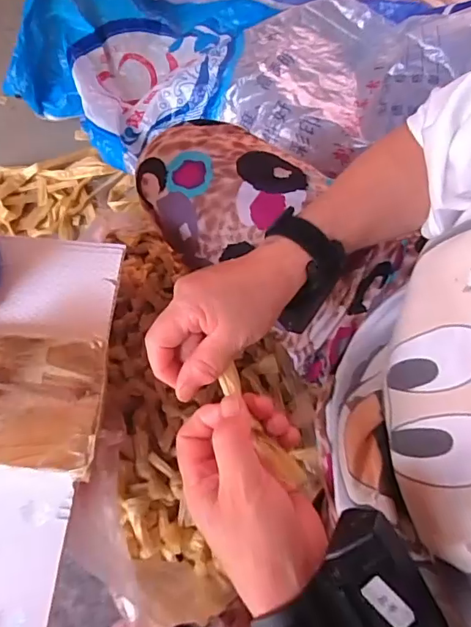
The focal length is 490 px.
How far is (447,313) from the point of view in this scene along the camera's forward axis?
0.32 m

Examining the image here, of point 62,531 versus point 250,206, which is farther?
point 250,206

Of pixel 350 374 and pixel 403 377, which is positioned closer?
pixel 403 377

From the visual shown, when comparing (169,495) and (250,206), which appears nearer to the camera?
(250,206)

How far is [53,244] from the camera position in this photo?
41.1 cm

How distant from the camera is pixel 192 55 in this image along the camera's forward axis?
0.84 metres

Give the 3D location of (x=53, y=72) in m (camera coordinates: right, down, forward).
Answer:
(-0.346, -0.458, 0.828)

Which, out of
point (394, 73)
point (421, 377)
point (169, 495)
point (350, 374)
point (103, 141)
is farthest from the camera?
point (103, 141)

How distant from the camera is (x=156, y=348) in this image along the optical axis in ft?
1.08

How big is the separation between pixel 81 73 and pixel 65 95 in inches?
2.08

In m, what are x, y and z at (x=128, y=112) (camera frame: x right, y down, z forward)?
(-0.192, -0.364, 0.809)

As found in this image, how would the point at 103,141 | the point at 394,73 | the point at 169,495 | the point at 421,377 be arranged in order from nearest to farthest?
the point at 421,377, the point at 169,495, the point at 394,73, the point at 103,141

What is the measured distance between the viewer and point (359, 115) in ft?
2.38

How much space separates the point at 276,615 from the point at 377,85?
0.69 metres

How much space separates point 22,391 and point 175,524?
0.845 ft

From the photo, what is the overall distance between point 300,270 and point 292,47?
56.5cm

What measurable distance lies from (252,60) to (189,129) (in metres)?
0.35

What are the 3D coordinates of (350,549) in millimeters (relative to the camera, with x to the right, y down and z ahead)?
(54, 109, 276)

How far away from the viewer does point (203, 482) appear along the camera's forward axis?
1.061ft

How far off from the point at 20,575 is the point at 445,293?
1.039 ft

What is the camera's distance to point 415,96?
65.0 centimetres

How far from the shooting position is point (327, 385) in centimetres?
47.7

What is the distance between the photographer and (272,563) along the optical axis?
288mm
